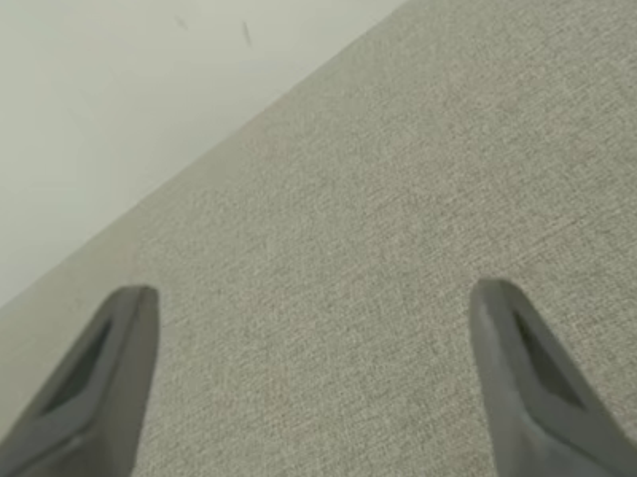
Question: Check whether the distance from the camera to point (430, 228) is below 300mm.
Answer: yes

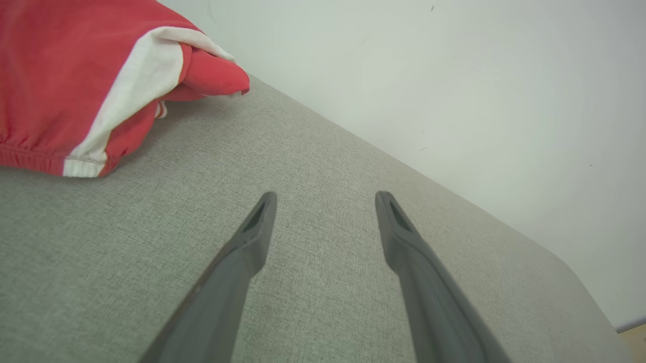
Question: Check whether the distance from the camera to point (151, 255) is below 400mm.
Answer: yes

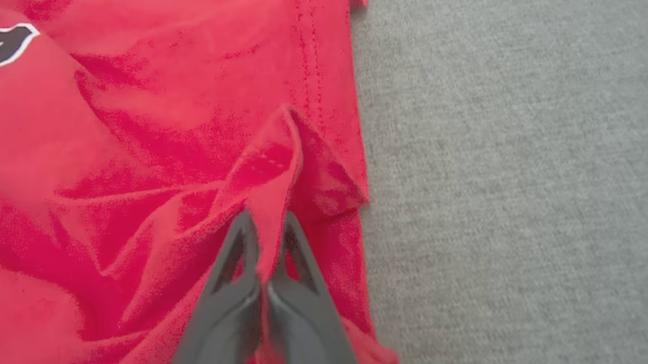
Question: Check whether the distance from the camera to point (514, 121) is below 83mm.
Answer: no

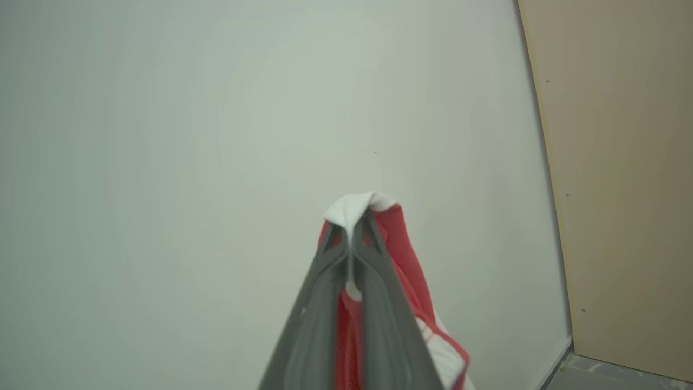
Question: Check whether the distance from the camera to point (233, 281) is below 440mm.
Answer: yes

